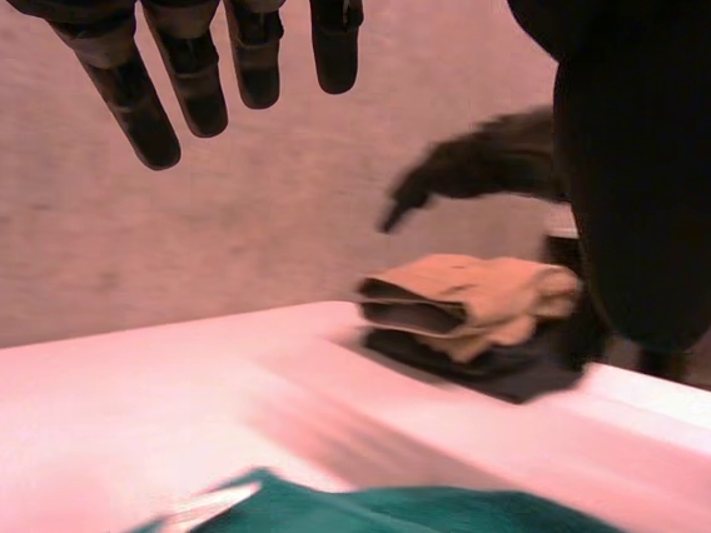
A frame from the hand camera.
Say the depth of the spot at pixel x=112, y=305. Report lengths in metres. Roughly is fine.
Roughly 0.66 m.

I want to know how far the spot at pixel x=657, y=412 is from the camera. Report lengths in metres. Roughly is fine.
Looks like 0.49 m.

So how far away from us is the spot at pixel x=157, y=217 in this picture, in metres? Roughly is fine.
Maybe 0.69 m.

So how far away from us is the spot at pixel x=94, y=383 in this picture, in metres? Roughly is fine.
0.47 m, roughly.

I wonder if the spot at pixel x=23, y=20 is further away from the camera than the spot at pixel x=508, y=61. Yes or no?
no

